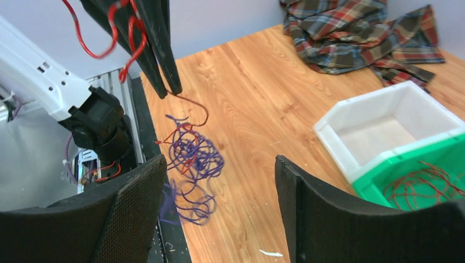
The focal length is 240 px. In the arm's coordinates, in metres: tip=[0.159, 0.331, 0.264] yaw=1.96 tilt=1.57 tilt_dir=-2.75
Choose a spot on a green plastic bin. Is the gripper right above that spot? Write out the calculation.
Green plastic bin: pixel (443, 153)
Going straight down, the gripper lands at: (244, 256)
Gap right in the image ≈ 0.300 m
Gap up in the image ≈ 0.115 m
Image right, in the arm's axes = (cos(yaw), sin(yaw)) = (cos(1.96), sin(1.96)) = (-0.379, 0.925)
Image up, in the arm's axes = (-sin(yaw), cos(yaw)) = (-0.925, -0.379)
Move = gap right × image right + gap up × image up = 0.300 × (-0.379, 0.925) + 0.115 × (-0.925, -0.379) = (-0.220, 0.234) m
Target = tip + move = (0.159, 0.331) + (-0.220, 0.234) = (-0.061, 0.565) m
Distance to move = √((-0.220)² + 0.234²) = 0.321 m
Lined up (within 0.02 m)? 0.321 ≥ 0.02, so no
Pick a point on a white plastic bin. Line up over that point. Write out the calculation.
White plastic bin: pixel (383, 123)
Going straight down, the gripper lands at: (244, 256)
Gap right in the image ≈ 0.279 m
Gap up in the image ≈ 0.223 m
Image right, in the arm's axes = (cos(yaw), sin(yaw)) = (cos(1.96), sin(1.96)) = (-0.379, 0.925)
Image up, in the arm's axes = (-sin(yaw), cos(yaw)) = (-0.925, -0.379)
Move = gap right × image right + gap up × image up = 0.279 × (-0.379, 0.925) + 0.223 × (-0.925, -0.379) = (-0.312, 0.174) m
Target = tip + move = (0.159, 0.331) + (-0.312, 0.174) = (-0.153, 0.505) m
Distance to move = √((-0.312)² + 0.174²) = 0.357 m
Lined up to begin with (within 0.02 m)? 0.357 ≥ 0.02, so no
